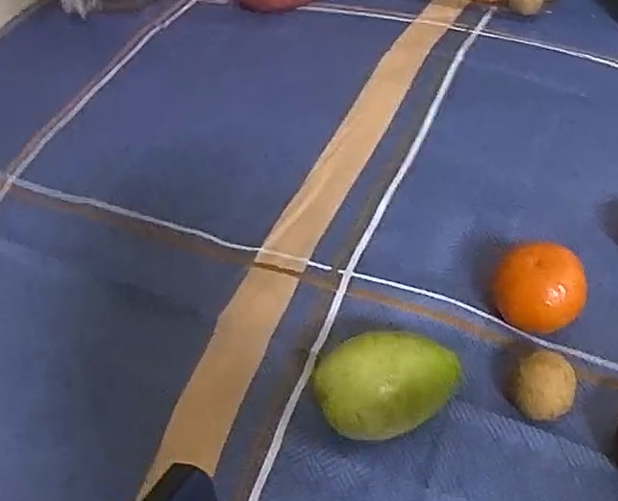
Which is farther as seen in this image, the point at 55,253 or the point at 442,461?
the point at 55,253

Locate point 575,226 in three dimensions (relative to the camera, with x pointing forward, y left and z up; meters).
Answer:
(0.258, -0.125, 0.012)

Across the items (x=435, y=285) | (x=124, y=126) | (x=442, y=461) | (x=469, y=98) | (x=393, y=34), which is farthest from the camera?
(x=393, y=34)

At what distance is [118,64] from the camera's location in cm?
40.5

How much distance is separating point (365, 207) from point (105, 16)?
0.333 m

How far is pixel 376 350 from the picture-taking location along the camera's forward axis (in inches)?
7.75

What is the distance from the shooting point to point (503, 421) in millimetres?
204

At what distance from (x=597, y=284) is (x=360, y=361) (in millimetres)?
119

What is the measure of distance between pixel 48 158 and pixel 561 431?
325 millimetres

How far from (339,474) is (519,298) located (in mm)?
96

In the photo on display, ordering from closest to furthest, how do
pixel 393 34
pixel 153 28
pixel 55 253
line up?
pixel 55 253
pixel 393 34
pixel 153 28

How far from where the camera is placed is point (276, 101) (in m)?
0.346

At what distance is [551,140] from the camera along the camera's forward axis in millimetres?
296

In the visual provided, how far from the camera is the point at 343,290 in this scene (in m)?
0.252

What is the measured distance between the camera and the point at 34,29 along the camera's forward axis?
48.2 cm

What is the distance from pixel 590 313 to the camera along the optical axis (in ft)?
0.748

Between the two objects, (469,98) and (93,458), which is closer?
(93,458)

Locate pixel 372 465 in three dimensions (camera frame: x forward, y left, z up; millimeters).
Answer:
(202, -21, -77)

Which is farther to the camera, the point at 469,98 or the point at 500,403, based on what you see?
the point at 469,98

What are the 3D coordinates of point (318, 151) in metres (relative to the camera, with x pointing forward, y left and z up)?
(0.311, -0.004, 0.053)

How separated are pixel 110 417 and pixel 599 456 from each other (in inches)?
7.68

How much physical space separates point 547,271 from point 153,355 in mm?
167

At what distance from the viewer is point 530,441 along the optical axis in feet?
0.649
